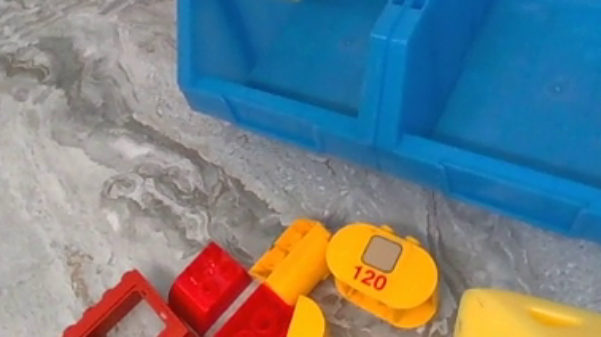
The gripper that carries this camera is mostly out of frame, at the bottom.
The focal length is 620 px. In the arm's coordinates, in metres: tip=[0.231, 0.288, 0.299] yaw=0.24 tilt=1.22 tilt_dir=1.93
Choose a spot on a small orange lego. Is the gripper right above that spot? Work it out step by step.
Small orange lego: pixel (382, 271)
Going straight down, the gripper lands: below the image
Error right in the image ≈ 0.016 m
Error up in the image ≈ 0.126 m
Image right, in the arm's axes = (cos(yaw), sin(yaw)) = (cos(0.24), sin(0.24)) = (0.971, 0.238)
Image up, in the arm's axes = (-sin(yaw), cos(yaw)) = (-0.238, 0.971)
Move = error right · image right + error up · image up = 0.016 · (0.971, 0.238) + 0.126 · (-0.238, 0.971) = (-0.014, 0.126) m
New position = tip + move = (0.231, 0.288) + (-0.014, 0.126) = (0.217, 0.414) m
Length of the move = √((-0.014)² + 0.126²) = 0.127 m
Lined up (within 0.02 m)? 0.127 ≥ 0.02, so no
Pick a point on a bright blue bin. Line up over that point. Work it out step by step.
Bright blue bin: pixel (506, 45)
Going straight down, the gripper lands: below the image
Error right in the image ≈ 0.135 m
Error up in the image ≈ 0.292 m
Image right, in the arm's axes = (cos(yaw), sin(yaw)) = (cos(0.24), sin(0.24)) = (0.971, 0.238)
Image up, in the arm's axes = (-sin(yaw), cos(yaw)) = (-0.238, 0.971)
Move = error right · image right + error up · image up = 0.135 · (0.971, 0.238) + 0.292 · (-0.238, 0.971) = (0.062, 0.316) m
New position = tip + move = (0.231, 0.288) + (0.062, 0.316) = (0.293, 0.604) m
Length of the move = √(0.062² + 0.316²) = 0.322 m
Already lined up (within 0.02 m)? 0.322 ≥ 0.02, so no
